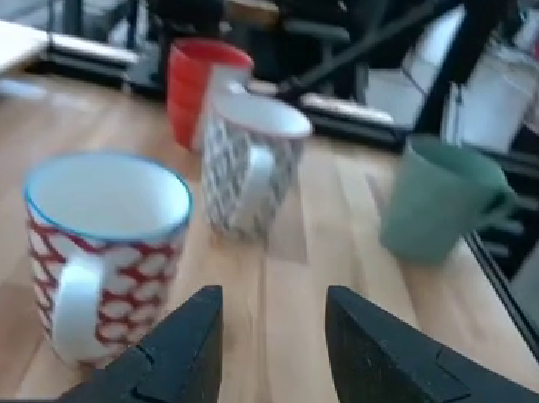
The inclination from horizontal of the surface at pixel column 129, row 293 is 87°.
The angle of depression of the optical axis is 29°.
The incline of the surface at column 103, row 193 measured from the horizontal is 32°.
